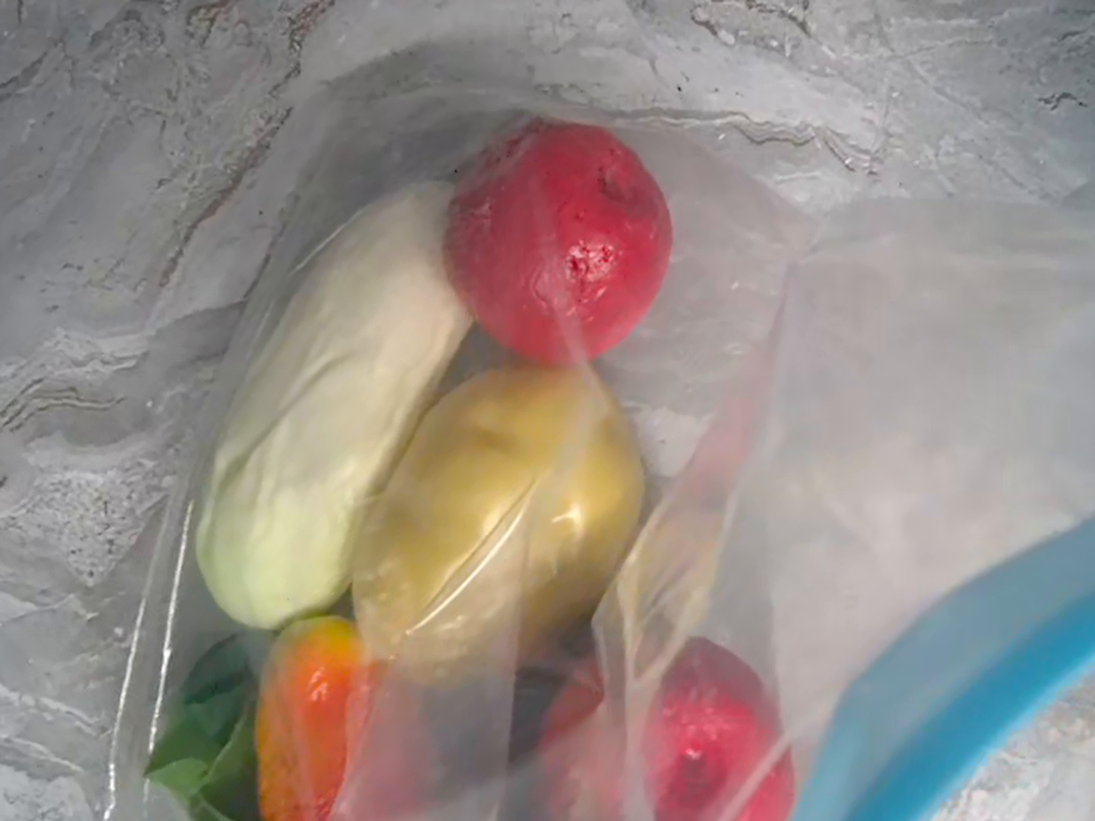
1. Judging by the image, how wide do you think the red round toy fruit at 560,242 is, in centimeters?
6.1
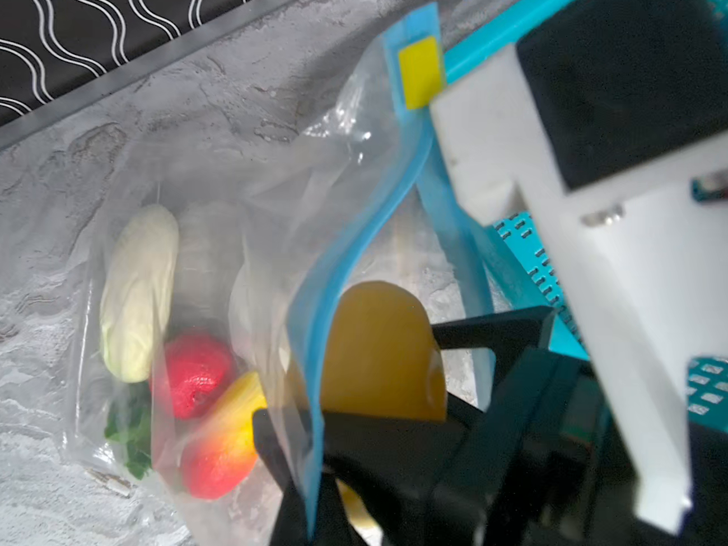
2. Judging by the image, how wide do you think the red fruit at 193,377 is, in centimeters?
5.0
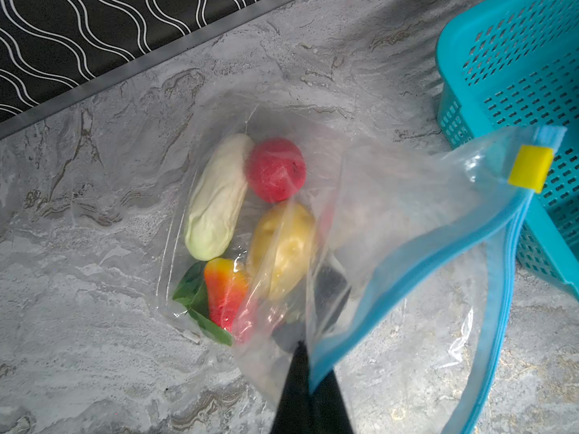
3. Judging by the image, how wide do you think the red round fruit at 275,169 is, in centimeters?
6.1
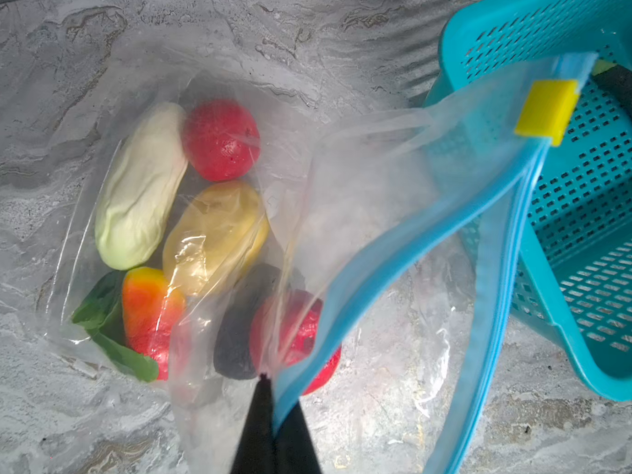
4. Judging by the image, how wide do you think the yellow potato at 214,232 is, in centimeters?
6.4
